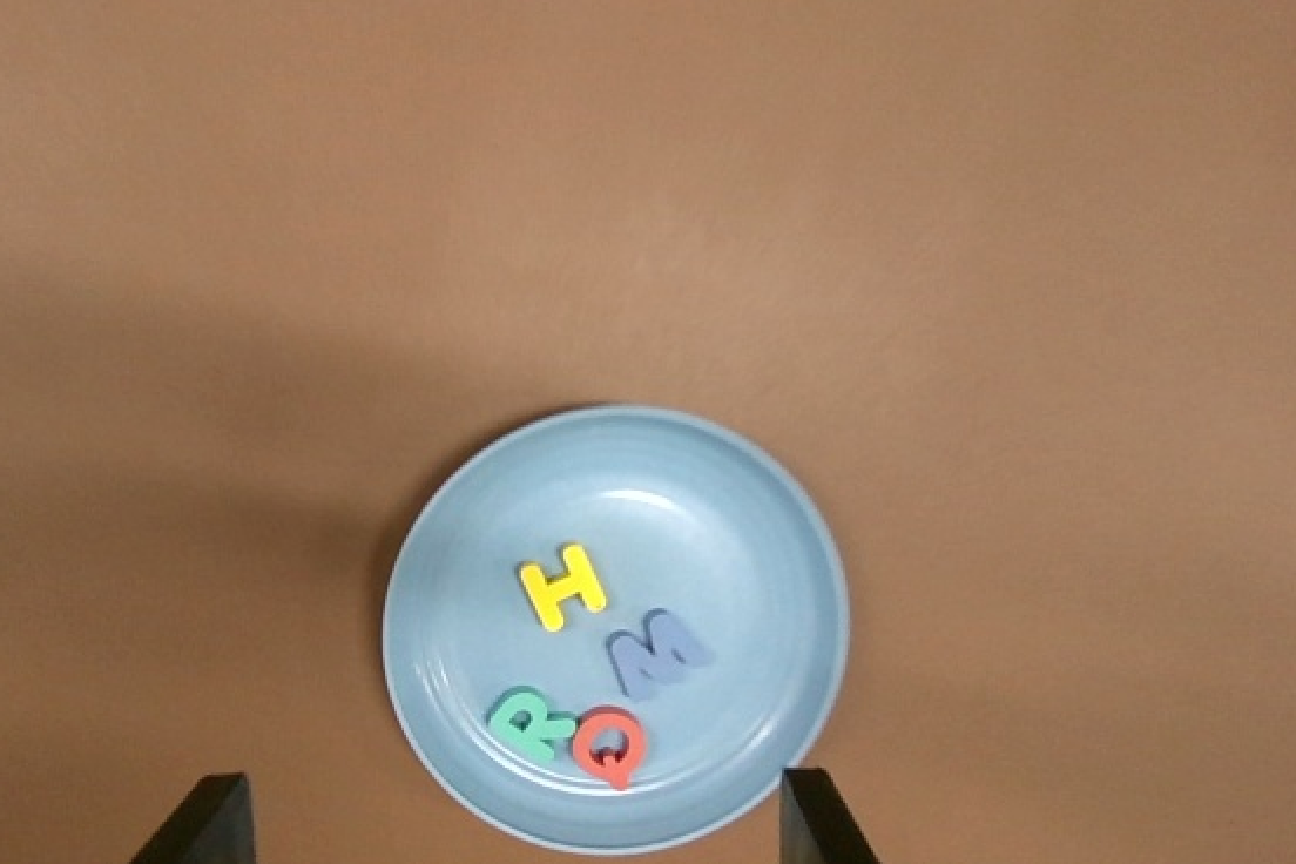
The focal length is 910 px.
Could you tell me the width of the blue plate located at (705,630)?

19.6cm

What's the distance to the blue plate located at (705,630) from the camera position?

40.2cm

